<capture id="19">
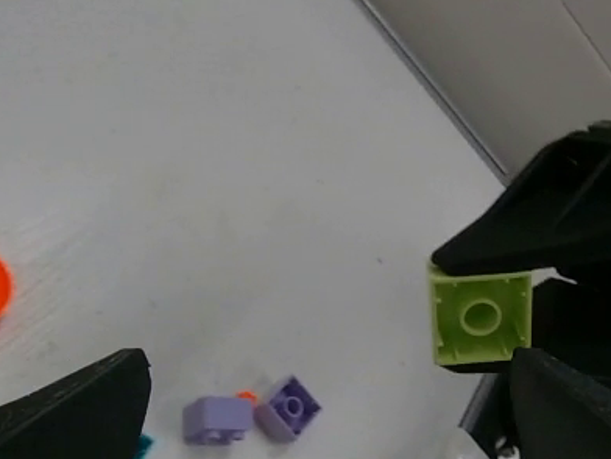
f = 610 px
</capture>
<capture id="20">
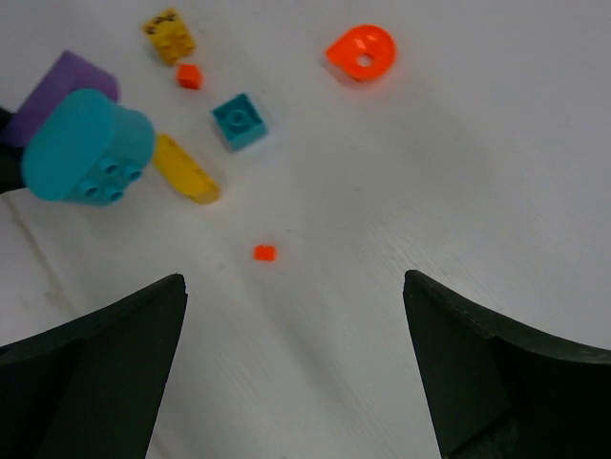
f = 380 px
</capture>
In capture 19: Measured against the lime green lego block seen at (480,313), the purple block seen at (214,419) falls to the left in the image.
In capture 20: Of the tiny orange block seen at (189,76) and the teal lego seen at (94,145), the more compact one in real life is the tiny orange block.
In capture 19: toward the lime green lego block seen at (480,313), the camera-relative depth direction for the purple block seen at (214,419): closer
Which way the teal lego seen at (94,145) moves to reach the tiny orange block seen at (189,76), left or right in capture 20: right.
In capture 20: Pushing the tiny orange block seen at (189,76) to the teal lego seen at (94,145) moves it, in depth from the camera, closer
